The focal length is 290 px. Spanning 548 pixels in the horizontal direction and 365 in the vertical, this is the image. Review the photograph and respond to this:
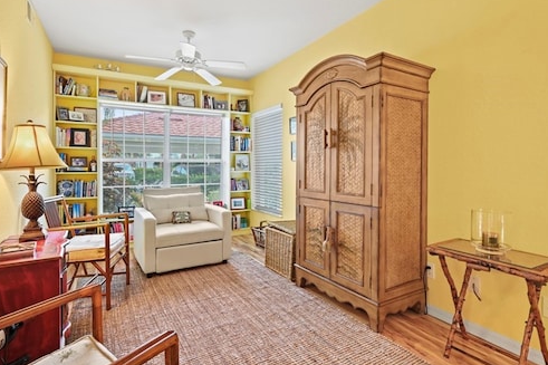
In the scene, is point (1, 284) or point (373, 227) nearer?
point (1, 284)

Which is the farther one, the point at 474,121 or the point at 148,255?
the point at 148,255

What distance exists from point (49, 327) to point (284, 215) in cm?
314

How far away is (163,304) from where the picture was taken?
2.46 meters

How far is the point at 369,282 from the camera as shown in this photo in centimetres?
224

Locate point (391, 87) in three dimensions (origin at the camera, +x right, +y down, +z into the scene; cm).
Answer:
(84, -70, 219)

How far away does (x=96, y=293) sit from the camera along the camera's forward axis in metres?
1.28

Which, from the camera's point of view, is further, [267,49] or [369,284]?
[267,49]

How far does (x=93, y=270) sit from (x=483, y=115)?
12.8 feet

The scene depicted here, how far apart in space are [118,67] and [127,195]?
6.17 ft

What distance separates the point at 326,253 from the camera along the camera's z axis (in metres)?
2.60

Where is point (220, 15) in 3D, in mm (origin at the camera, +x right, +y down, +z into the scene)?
(-555, -1705, 2890)

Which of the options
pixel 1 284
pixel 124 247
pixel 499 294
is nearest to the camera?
pixel 1 284

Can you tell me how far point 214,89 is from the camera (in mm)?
4694

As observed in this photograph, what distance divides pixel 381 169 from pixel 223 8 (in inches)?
83.8

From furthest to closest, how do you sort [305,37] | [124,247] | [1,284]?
[305,37] → [124,247] → [1,284]

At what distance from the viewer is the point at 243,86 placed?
5.05 m

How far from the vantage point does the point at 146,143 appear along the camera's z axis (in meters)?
4.35

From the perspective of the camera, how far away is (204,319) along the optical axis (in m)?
2.24

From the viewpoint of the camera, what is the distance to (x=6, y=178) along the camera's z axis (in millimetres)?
1911

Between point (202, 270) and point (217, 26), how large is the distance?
2720 millimetres

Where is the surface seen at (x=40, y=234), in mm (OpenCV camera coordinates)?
(-1548, 346, 1814)

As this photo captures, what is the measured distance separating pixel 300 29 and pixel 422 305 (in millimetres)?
3001
